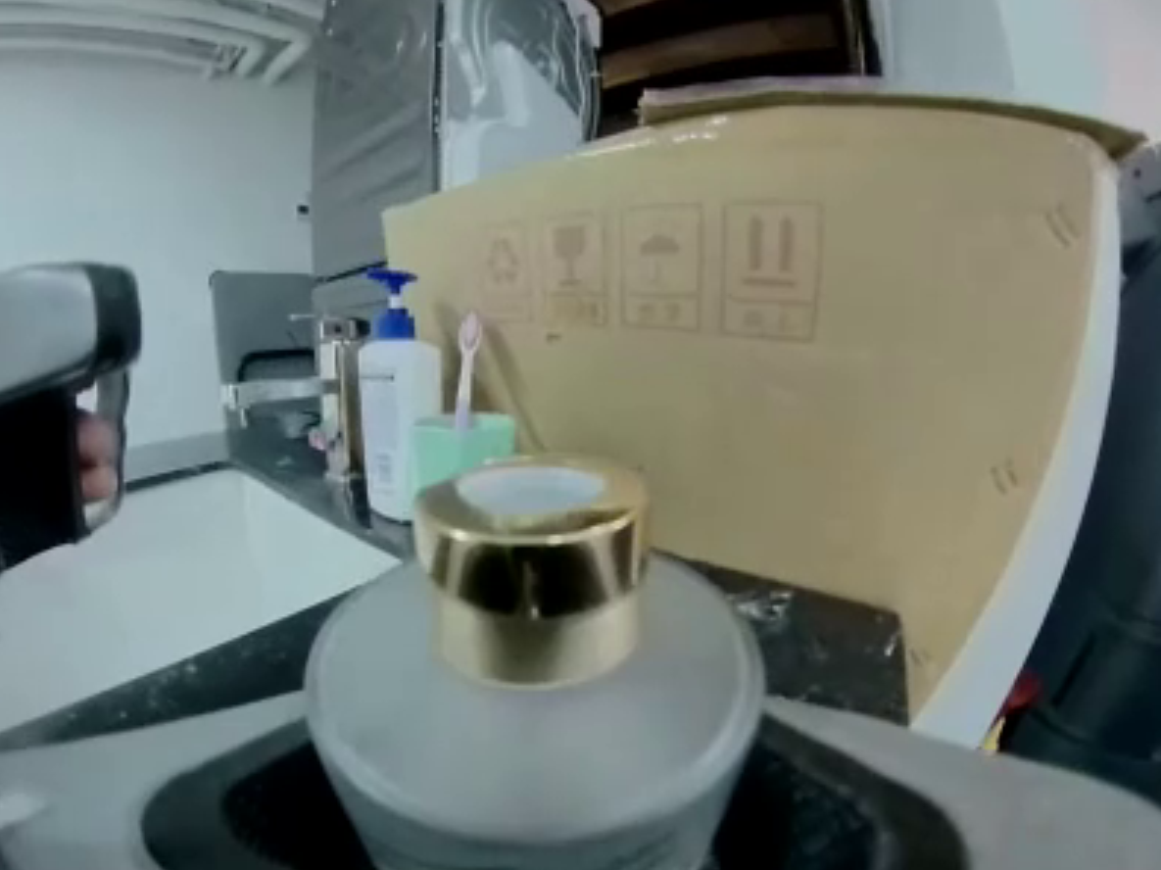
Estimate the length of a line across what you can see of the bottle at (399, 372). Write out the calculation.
Physical size ~ 20.4 cm
Edges: (399, 271), (399, 518)
Size in pixels = 518 - 271 = 247 px
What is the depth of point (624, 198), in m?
0.234
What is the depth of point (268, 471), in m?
0.511
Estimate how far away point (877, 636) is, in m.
0.204
